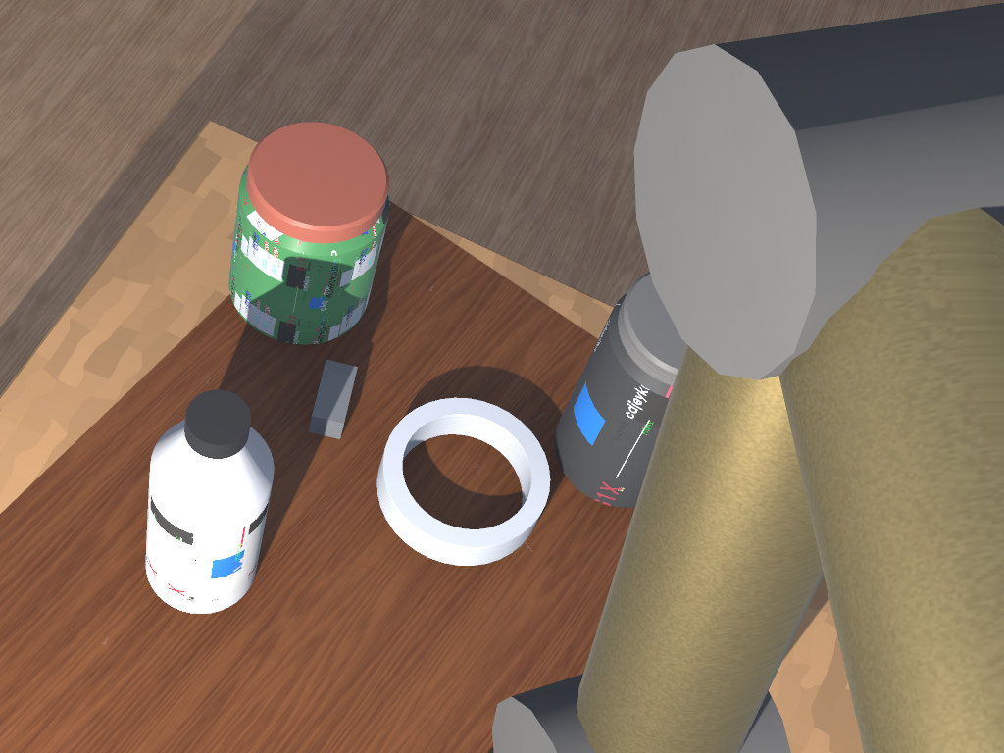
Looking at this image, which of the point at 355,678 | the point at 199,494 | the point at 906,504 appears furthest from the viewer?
the point at 355,678

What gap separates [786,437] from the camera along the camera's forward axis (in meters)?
0.421

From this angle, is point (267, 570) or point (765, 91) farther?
point (267, 570)

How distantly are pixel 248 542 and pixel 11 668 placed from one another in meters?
0.141

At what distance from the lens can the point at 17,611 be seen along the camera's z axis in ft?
2.593

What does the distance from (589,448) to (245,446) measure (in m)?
0.228

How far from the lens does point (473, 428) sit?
35.48 inches

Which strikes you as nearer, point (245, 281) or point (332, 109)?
point (245, 281)

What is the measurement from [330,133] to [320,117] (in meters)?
1.301

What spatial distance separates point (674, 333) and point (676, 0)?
174.6 centimetres

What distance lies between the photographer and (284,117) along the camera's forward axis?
6.951 ft

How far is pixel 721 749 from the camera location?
54.7 cm

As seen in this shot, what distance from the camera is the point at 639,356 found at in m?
0.791

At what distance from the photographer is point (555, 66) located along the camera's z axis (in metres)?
2.290

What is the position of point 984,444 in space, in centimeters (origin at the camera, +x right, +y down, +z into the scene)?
(10.6, 1.5, 33.2)

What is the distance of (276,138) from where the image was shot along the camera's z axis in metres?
0.851

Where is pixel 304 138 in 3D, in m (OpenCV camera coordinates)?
(-0.112, -0.135, 0.856)
